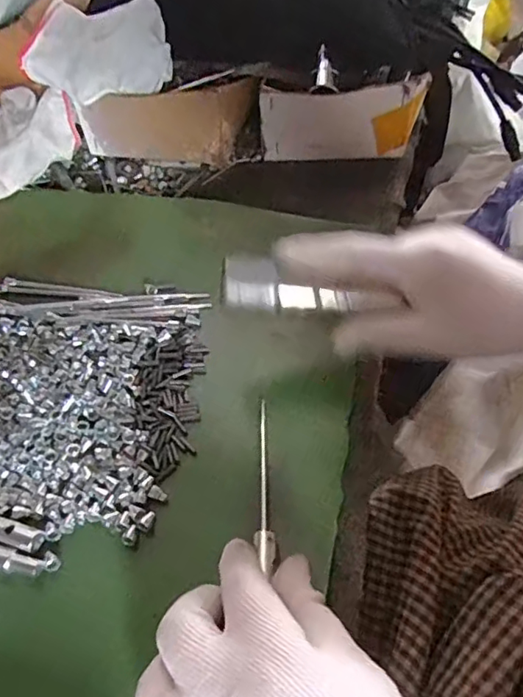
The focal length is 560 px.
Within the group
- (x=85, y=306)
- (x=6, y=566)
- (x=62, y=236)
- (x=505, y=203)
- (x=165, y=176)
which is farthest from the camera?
(x=505, y=203)

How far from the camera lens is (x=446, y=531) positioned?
0.417m

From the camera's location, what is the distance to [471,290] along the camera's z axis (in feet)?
0.968

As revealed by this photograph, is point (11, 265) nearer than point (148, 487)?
No

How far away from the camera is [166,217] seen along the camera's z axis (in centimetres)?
43.4

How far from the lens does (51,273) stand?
1.365 feet

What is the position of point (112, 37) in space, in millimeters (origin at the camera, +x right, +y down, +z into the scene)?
(-111, -232, 418)

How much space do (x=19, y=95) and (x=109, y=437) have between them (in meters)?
0.312

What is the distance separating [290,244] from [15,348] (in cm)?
19.6

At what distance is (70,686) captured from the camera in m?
0.259

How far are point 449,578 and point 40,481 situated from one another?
0.281 metres

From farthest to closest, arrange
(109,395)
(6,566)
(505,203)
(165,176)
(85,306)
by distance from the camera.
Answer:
(505,203) > (165,176) > (85,306) > (109,395) > (6,566)

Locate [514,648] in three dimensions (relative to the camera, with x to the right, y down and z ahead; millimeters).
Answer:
(156, 185, 345)

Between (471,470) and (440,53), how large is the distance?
447 millimetres

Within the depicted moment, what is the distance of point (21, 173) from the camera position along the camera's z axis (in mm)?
452

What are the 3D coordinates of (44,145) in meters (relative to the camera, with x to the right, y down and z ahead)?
(-0.172, -0.161, 0.446)

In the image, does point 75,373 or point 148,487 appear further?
point 75,373

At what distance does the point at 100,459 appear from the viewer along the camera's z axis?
31.9cm

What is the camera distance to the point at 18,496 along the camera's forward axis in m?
0.310

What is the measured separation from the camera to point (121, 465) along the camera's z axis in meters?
0.316

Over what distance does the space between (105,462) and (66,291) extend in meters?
0.145

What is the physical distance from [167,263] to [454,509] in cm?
29.5
